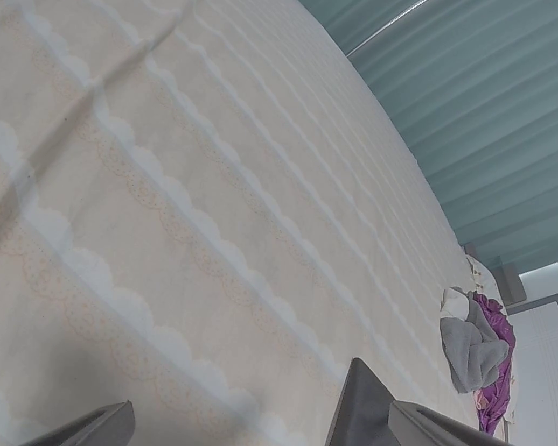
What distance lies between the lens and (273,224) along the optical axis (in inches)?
9.42

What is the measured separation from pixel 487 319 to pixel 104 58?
83.2cm

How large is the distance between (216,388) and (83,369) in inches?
2.87

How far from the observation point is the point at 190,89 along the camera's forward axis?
24.0 cm

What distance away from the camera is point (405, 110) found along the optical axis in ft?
4.585

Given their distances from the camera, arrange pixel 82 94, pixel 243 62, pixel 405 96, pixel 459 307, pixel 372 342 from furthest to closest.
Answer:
1. pixel 405 96
2. pixel 459 307
3. pixel 243 62
4. pixel 372 342
5. pixel 82 94

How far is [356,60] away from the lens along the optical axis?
1372mm

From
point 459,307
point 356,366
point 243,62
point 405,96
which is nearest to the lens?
point 356,366

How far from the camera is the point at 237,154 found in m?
0.246

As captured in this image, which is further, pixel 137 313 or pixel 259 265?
pixel 259 265

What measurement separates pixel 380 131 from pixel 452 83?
0.822m

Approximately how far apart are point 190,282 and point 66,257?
0.070 metres

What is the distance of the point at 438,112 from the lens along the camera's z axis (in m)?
1.337

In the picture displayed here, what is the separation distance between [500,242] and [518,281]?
277 mm

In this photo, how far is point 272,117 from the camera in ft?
1.074

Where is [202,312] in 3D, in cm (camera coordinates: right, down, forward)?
(-4.5, 5.2, 15.4)

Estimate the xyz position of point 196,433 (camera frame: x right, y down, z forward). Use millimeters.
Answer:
(-43, 108, 115)

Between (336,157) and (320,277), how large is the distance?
230 millimetres

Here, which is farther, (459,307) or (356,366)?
(459,307)

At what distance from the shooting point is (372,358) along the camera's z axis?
0.867 feet

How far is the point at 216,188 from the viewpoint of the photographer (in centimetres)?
20.9

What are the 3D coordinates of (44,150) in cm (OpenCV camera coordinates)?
(-12.6, -4.5, 12.4)

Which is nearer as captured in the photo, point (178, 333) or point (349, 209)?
point (178, 333)
